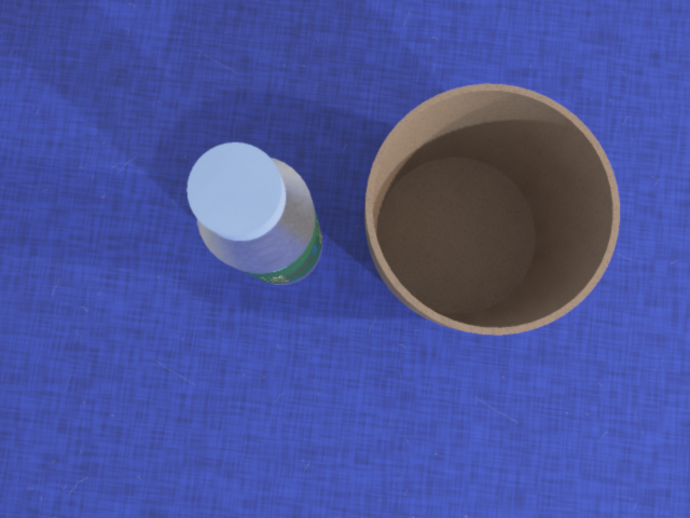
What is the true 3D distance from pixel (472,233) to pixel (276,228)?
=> 0.153 meters
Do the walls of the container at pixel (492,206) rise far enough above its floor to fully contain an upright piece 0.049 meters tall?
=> yes
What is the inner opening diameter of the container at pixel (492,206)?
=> 0.099 meters
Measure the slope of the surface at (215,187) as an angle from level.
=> 0°
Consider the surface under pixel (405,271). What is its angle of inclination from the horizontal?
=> 0°
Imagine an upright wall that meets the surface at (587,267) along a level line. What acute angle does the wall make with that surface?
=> 1°
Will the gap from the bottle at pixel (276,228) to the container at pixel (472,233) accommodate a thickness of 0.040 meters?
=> no
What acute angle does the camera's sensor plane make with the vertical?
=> 84°
